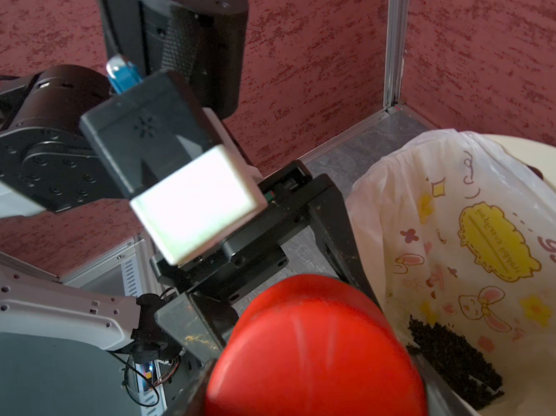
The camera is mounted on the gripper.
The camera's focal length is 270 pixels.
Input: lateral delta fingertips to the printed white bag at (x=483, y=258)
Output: 21.8cm right
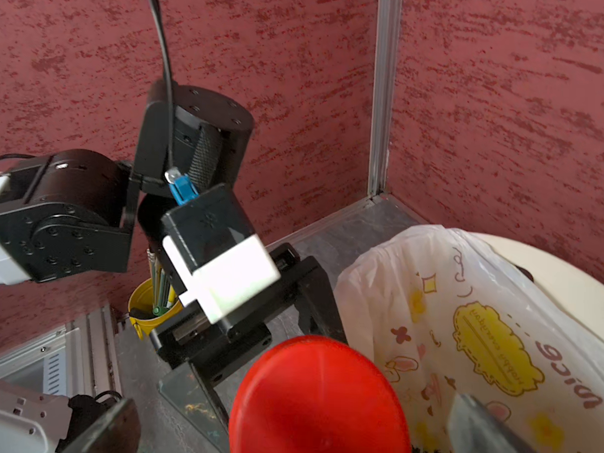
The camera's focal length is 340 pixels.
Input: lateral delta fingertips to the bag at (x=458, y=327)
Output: 19.0cm right
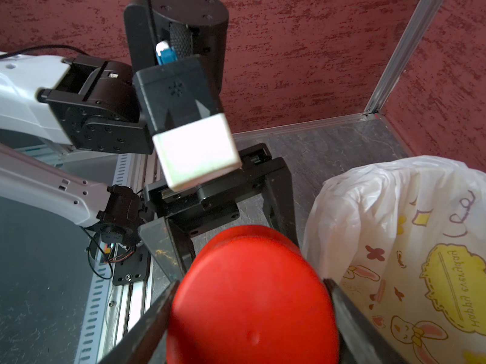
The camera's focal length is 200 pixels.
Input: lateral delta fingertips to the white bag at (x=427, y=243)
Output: 20.5cm right
